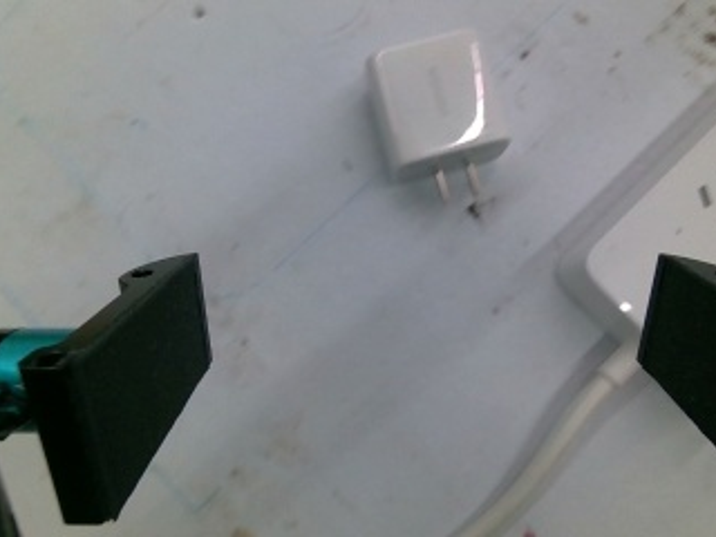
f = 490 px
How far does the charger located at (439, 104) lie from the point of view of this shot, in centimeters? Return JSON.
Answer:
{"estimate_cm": 18.8}
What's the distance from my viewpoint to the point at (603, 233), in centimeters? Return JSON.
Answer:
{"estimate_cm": 17.4}
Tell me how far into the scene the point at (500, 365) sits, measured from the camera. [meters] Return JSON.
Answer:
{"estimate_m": 0.197}
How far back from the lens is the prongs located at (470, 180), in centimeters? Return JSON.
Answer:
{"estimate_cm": 20.8}
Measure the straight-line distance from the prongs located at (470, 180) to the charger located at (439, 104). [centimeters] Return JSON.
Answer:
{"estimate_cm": 3.7}
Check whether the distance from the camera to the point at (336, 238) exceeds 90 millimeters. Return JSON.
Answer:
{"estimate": true}
